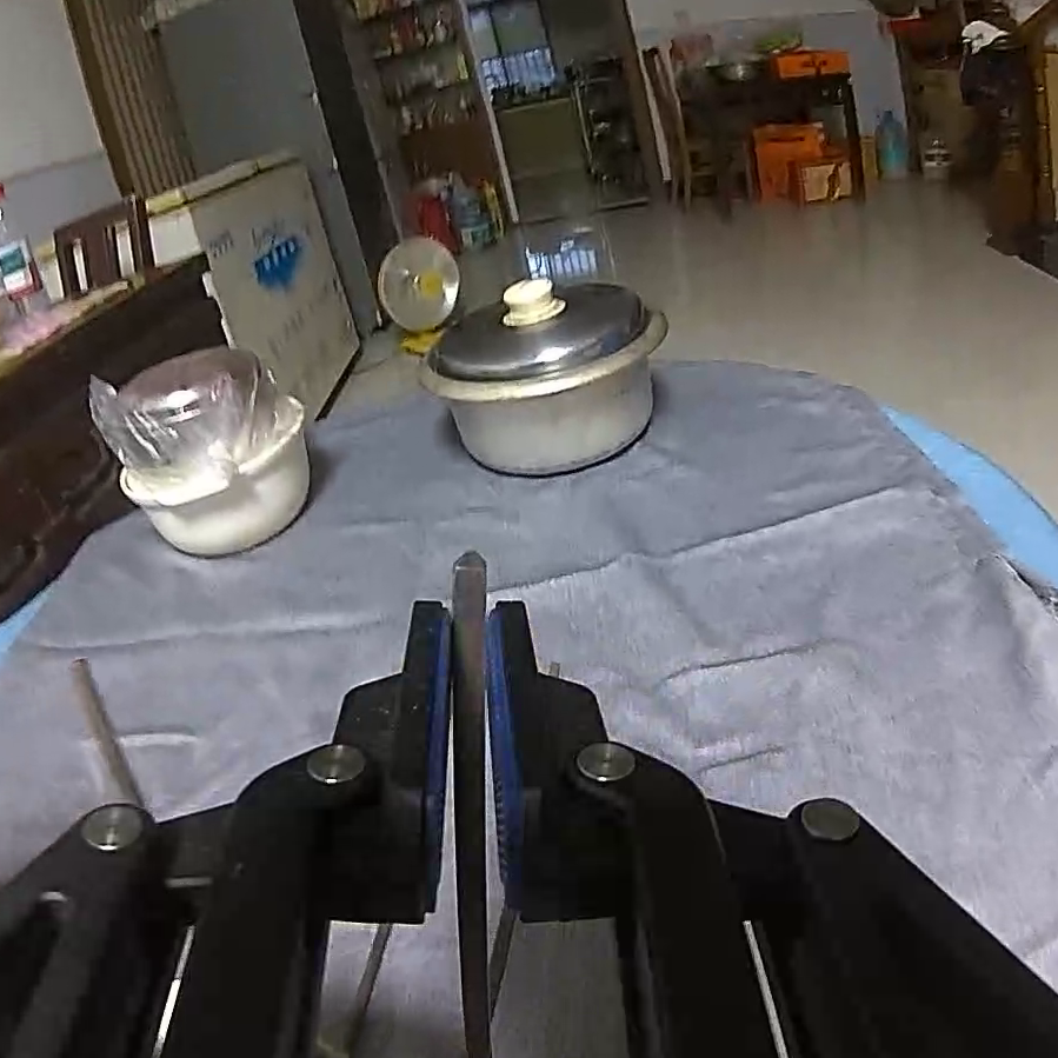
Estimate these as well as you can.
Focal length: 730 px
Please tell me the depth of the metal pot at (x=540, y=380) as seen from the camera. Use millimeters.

545mm

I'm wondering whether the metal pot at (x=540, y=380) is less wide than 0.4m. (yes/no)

Yes

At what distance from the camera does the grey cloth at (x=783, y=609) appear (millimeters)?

396mm

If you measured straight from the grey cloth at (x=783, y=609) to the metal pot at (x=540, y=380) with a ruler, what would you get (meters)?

0.247m

